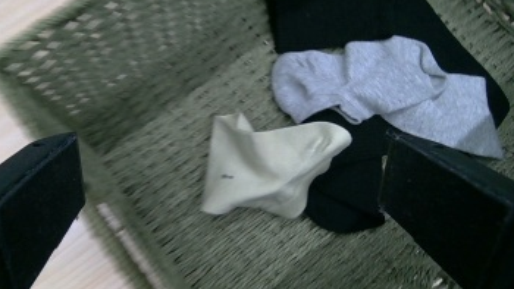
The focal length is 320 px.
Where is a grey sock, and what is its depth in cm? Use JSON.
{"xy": [386, 88], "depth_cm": 26.0}
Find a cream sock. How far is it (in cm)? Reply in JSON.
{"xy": [268, 167], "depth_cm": 22.2}
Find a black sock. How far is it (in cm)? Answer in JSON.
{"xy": [342, 5], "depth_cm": 29.5}
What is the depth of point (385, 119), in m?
0.268
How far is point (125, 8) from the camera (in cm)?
20.3
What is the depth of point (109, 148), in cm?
27.3
